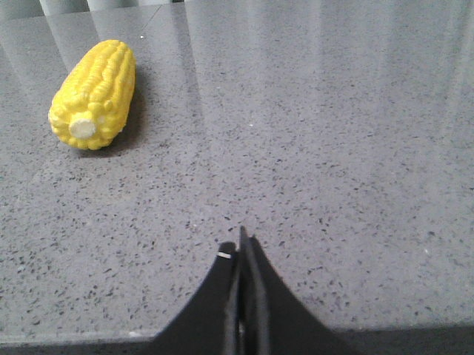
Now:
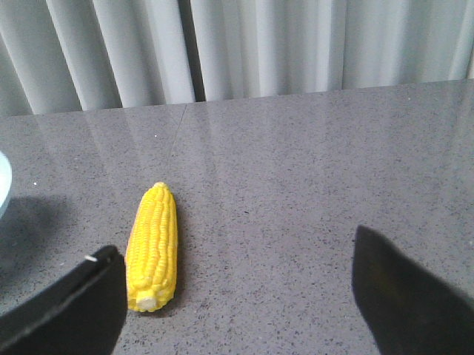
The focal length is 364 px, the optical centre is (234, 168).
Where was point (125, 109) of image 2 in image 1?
[92, 12]
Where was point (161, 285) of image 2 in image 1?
[102, 105]
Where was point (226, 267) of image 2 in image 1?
[194, 114]
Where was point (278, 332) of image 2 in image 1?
[255, 161]
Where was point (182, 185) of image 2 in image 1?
[148, 58]
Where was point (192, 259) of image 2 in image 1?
[153, 110]
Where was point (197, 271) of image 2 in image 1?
[158, 120]
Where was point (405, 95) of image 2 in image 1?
out of view
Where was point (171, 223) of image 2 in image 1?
[124, 64]
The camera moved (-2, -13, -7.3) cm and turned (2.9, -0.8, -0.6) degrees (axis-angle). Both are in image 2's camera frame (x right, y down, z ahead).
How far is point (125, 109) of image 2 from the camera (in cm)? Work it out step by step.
In image 1: (92, 12)
Lens distortion: small
With the camera's turn undone = (92, 12) rotated by (-2.9, 0.8, 0.6) degrees = (102, 33)
Parallax in y = 33 - 109 = -76 px
Pixels from centre = 33 - 168 = -135 px
Depth = (focal length * move down - pixels from centre * move ahead) / parallax = (364 * (-13) - (-135) * (-7.3)) / (-76) = (-4732 - 985.5) / (-76) = -5717.5 / (-76) = 75.2 cm
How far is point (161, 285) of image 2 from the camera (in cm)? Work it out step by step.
In image 1: (102, 105)
Lens distortion: small
With the camera's turn undone = (102, 105) rotated by (-2.9, 0.8, 0.6) degrees = (109, 123)
Parallax in y = 123 - 285 = -162 px
Pixels from centre = 123 - 168 = -45 px
Depth = (focal length * move down - pixels from centre * move ahead) / parallax = (364 * (-13) - (-45) * (-7.3)) / (-162) = (-4732 - 328.5) / (-162) = -5060.5 / (-162) = 31.2 cm
